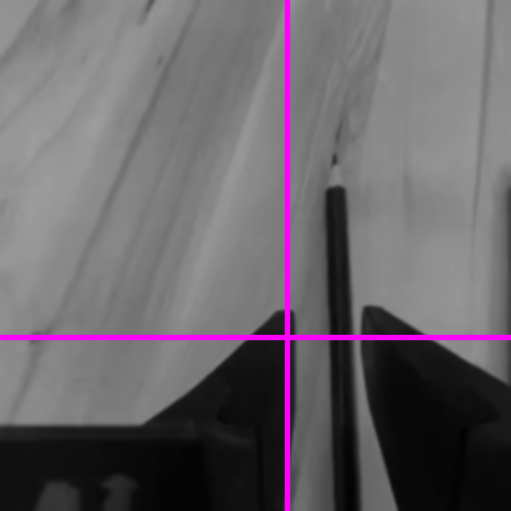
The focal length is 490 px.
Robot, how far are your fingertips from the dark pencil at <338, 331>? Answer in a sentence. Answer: It measures 35 millimeters.
